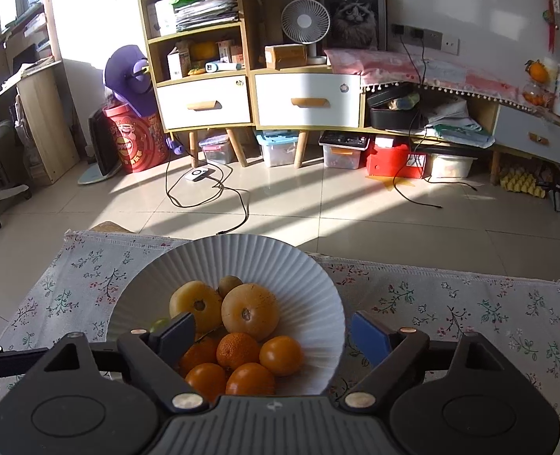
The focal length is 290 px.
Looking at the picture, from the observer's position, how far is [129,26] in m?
1.025

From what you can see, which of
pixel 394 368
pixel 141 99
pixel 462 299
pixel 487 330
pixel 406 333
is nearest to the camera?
pixel 394 368

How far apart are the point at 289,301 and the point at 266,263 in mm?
47

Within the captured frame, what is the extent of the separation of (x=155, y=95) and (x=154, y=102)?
1.29 inches

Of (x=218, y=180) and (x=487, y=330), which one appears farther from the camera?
(x=218, y=180)

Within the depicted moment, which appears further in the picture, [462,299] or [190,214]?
[190,214]

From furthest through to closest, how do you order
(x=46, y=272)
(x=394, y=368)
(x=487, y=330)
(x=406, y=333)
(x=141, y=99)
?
(x=141, y=99) → (x=46, y=272) → (x=487, y=330) → (x=406, y=333) → (x=394, y=368)

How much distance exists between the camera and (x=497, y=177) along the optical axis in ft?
3.285

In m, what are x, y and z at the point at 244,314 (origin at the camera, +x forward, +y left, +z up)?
(0.225, 0.028, -0.069)

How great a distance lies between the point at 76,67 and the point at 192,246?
5.347 ft

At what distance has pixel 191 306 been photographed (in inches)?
9.16

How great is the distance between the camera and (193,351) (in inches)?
8.04

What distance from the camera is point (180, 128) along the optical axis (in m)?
1.065

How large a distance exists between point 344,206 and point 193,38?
867mm

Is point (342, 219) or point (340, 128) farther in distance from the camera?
point (340, 128)

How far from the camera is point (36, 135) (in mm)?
1146

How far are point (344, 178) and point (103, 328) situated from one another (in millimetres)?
964

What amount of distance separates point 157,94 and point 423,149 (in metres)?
1.010

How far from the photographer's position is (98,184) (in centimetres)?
121.7

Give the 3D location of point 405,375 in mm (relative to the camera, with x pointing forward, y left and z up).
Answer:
(65, -34, -38)

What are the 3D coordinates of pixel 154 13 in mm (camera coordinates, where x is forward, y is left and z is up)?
(779, 444, 790)

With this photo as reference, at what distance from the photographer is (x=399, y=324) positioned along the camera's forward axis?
0.250 m

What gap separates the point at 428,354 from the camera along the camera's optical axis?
0.078m
